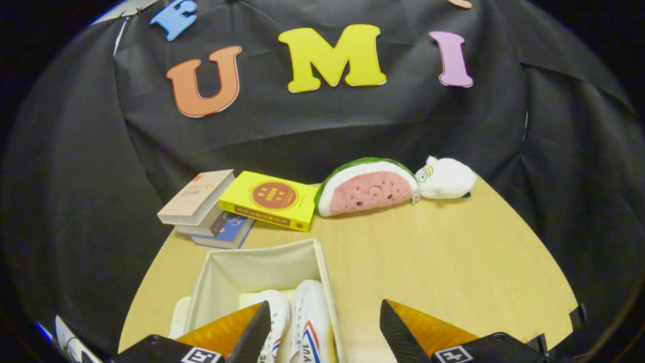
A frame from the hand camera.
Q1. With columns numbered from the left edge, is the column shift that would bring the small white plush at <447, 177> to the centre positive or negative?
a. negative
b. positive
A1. a

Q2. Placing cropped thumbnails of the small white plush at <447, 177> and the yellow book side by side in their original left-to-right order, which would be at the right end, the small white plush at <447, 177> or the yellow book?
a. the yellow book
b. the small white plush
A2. b

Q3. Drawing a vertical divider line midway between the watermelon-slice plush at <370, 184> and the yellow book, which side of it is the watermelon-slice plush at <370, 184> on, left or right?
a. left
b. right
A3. b

